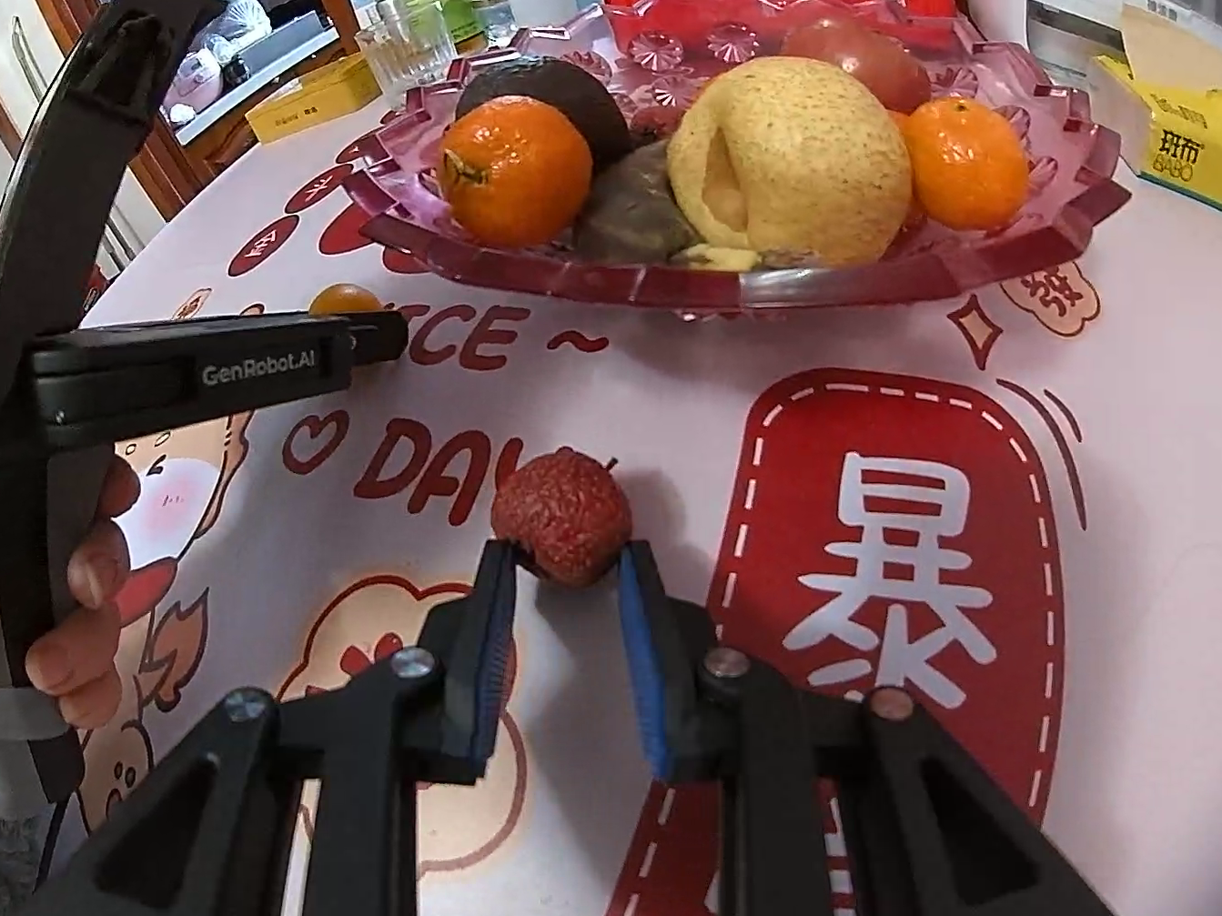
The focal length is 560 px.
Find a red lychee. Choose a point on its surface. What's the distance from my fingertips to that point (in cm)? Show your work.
Where the fingertips would meet: pixel (570, 564), depth ~ 12.9 cm
Red lychee: pixel (561, 516), depth ~ 11.7 cm
Ahead = object depth - fingertip depth = 11.7 - 12.9 = -1.2 cm
Right of the fingertips ~ -0.2 cm
Down from the fingertips ~ -1.4 cm
Straight-line distance = sqrt(ahead**2 + right**2 + down**2) = sqrt((-1.2)**2 + (-0.2)**2 + (-1.4)**2) = 1.9 cm
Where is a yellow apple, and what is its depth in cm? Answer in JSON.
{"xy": [801, 173], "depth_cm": 10.9}
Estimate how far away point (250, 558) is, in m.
0.166
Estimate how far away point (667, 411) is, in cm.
16.1
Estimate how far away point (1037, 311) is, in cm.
14.2
